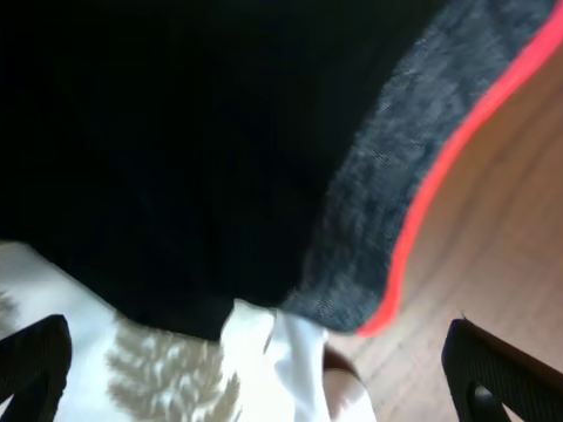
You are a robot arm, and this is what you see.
> Report the point-to-point distance between the waistband seen at (400,165) and the surface at (465,27).
The distance is about 2.1 inches.
> Report the point-to-point distance between the surface at (378,133) and the surface at (311,303).
The distance is about 2.5 inches.
> Report the point-to-point distance between the surface at (367,385) and the surface at (97,137).
The distance is about 6.3 inches.
> Report the point-to-point distance between the surface at (533,148) and the surface at (128,117).
The distance is about 6.7 inches.
